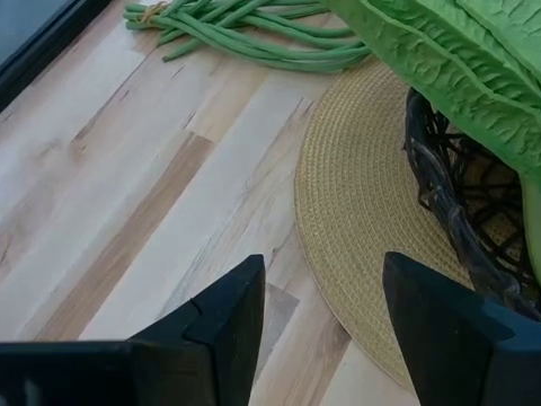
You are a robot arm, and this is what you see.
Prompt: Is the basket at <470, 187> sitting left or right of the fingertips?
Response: right

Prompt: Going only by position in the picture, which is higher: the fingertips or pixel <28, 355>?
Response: In the picture, the fingertips appear higher than pixel <28, 355>.

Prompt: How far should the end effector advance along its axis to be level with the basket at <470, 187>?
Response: Roughly 6.9in ahead of the tips.

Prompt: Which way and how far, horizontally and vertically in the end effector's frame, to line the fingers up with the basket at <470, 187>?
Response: It's 5.1in right and 1.1in down in the gripper's frame.

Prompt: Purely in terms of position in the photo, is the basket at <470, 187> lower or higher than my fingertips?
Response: In the photo, the basket at <470, 187> appears higher than the fingertips.

